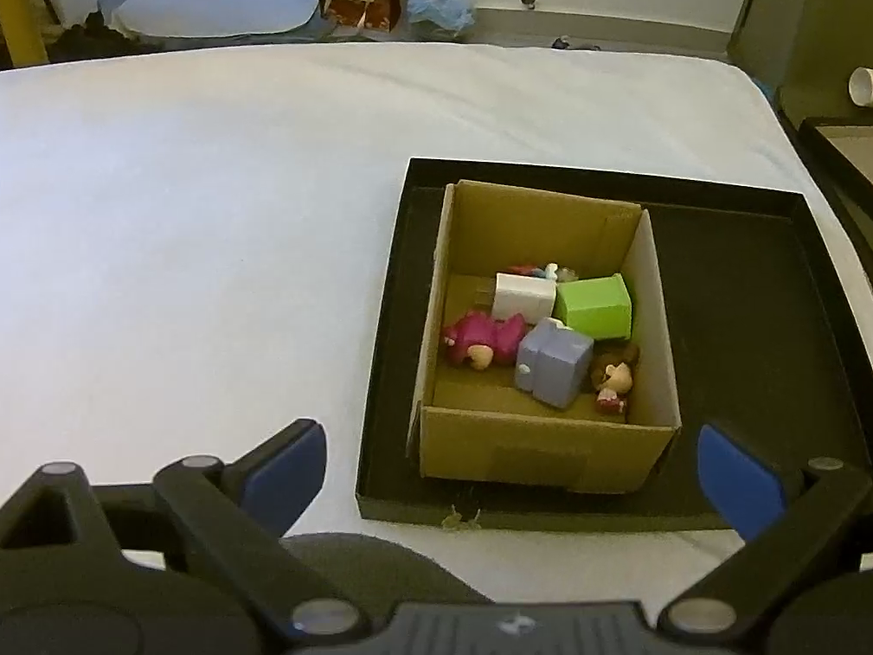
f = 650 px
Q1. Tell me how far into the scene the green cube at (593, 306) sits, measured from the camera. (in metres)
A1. 0.440 m

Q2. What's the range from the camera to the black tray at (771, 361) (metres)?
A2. 0.499 m

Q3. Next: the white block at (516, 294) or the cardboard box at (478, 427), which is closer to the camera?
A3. The cardboard box

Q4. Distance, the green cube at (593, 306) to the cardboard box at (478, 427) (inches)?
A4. 5.3 in

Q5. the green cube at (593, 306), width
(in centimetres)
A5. 5.3 cm

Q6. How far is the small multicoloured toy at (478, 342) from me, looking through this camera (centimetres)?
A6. 43.7 cm

